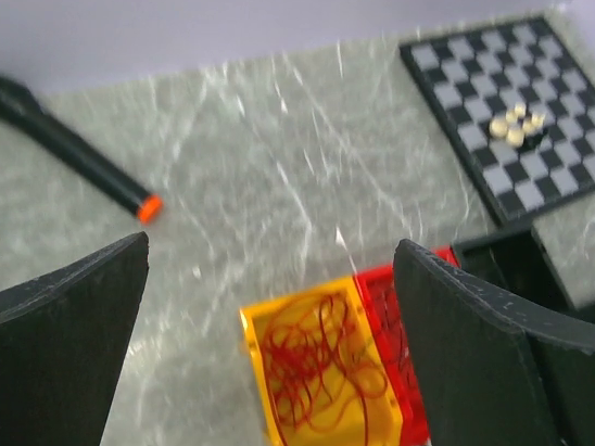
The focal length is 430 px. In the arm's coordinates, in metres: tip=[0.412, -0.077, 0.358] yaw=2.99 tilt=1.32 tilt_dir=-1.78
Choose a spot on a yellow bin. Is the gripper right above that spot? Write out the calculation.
Yellow bin: at (337, 429)
Going straight down, the gripper lands at: (218, 344)
Gap right in the image ~ 0.131 m
Gap up in the image ~ -0.080 m
Image right, in the arm's axes = (cos(yaw), sin(yaw)) = (cos(2.99), sin(2.99)) = (-0.989, 0.151)
Image up, in the arm's axes = (-sin(yaw), cos(yaw)) = (-0.151, -0.989)
Move = gap right * image right + gap up * image up = 0.131 * (-0.989, 0.151) + (-0.080) * (-0.151, -0.989) = (-0.117, 0.099) m
New position = tip + move = (0.412, -0.077) + (-0.117, 0.099) = (0.295, 0.022) m
Distance to move = sqrt((-0.117)**2 + 0.099**2) = 0.153 m
Lined up (within 0.02 m)? 0.153 >= 0.02, so no
